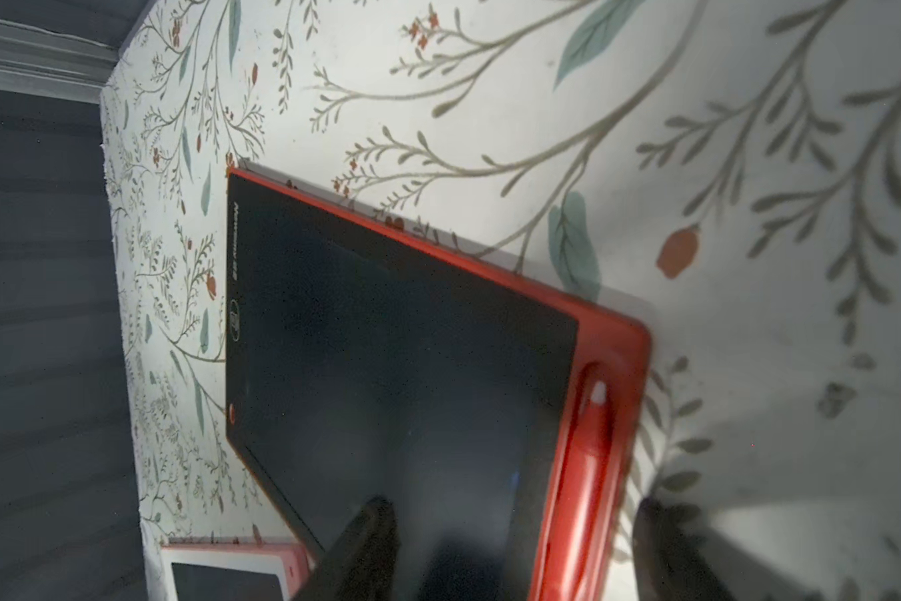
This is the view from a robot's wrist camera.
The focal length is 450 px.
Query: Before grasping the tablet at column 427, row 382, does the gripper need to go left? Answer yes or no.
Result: Yes
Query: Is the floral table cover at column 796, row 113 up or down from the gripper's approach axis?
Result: Up
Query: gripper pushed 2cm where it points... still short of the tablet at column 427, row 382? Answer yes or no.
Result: Yes
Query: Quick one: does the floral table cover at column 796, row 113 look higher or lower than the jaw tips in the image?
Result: Higher
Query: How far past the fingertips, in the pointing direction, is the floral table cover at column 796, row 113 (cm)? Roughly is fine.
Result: 1cm
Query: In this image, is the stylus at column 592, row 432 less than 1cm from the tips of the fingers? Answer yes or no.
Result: No
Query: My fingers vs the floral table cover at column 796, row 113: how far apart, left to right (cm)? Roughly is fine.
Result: Right 4cm
